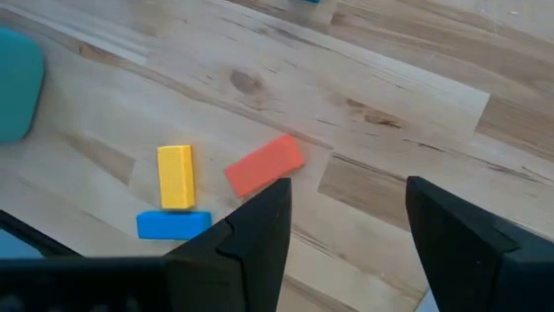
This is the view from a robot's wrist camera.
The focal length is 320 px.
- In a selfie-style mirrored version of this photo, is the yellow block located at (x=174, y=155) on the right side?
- yes
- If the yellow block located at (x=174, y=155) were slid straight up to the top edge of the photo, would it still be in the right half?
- no
